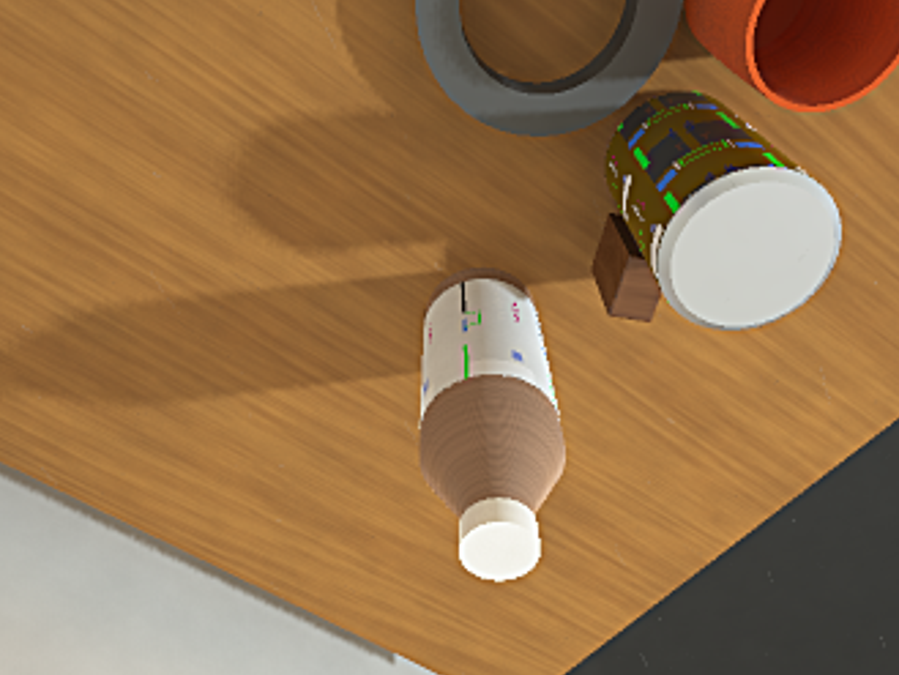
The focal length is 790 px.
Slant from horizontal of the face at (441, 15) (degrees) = 0 deg
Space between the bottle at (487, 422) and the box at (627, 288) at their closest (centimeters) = 3.5cm
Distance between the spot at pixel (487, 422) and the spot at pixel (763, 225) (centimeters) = 12.5cm
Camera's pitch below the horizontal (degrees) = 60 deg
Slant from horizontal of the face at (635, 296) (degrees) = 1 deg
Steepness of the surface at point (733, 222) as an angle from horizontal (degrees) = 0 deg
